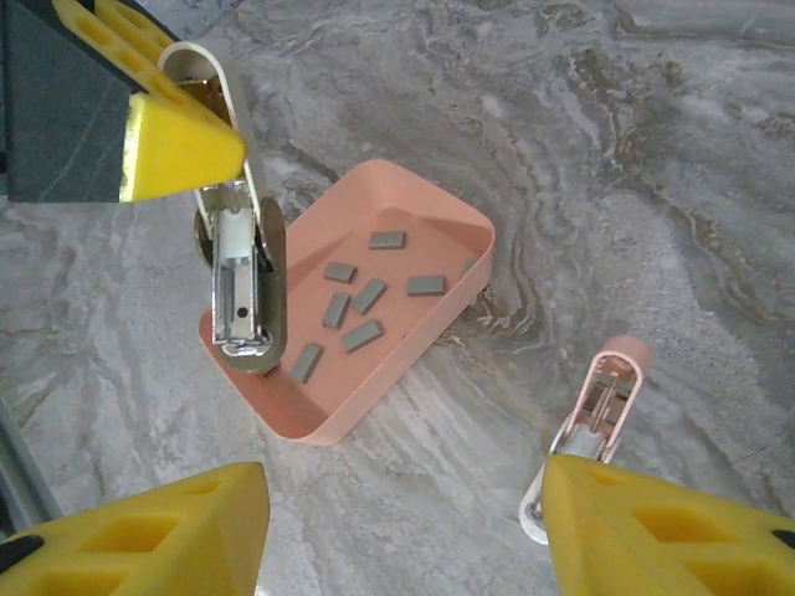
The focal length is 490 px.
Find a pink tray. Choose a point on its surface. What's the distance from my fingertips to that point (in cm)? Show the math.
Where the fingertips would meet: pixel (404, 482), depth ≈ 9.3 cm
Pink tray: pixel (379, 198), depth ≈ 38.0 cm
Forward = object depth - fingertip depth = 38.0 - 9.3 = 28.7 cm
Right of the fingertips ≈ -1.6 cm
Down from the fingertips ≈ -11.4 cm
Distance = √(forward² + right² + down²) = √(28.7² + (-1.6)² + (-11.4)²) = 30.9 cm
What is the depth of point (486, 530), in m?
0.256
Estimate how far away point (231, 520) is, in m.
0.076
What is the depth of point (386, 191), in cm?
37.3
